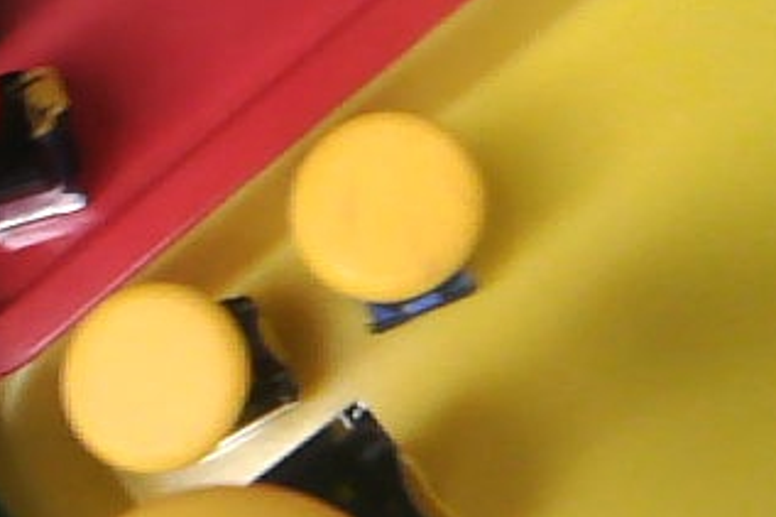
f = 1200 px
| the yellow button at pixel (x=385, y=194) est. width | 3.8 cm |
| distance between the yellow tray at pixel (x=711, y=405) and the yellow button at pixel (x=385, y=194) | 11.0 cm |
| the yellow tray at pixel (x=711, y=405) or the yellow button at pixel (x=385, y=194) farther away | The yellow tray |
